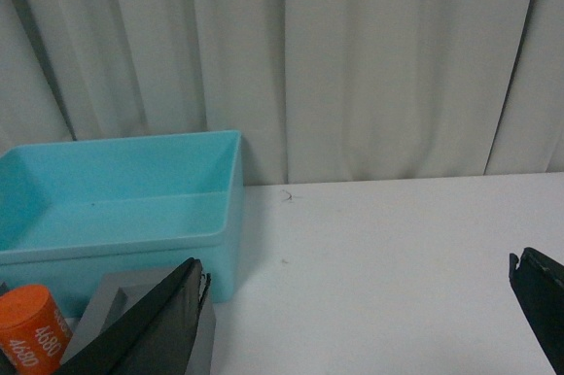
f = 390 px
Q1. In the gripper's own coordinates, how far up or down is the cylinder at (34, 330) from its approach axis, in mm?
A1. 199 down

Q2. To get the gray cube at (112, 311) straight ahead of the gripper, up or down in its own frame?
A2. down

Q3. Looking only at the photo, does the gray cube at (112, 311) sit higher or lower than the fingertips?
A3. lower

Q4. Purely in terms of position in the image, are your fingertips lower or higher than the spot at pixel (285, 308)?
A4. higher

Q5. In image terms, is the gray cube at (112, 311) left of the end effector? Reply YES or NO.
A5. YES

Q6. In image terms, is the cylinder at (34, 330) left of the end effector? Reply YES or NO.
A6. YES

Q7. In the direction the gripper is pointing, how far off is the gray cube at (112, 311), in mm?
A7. 142

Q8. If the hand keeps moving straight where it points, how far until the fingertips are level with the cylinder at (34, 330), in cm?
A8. 13.2

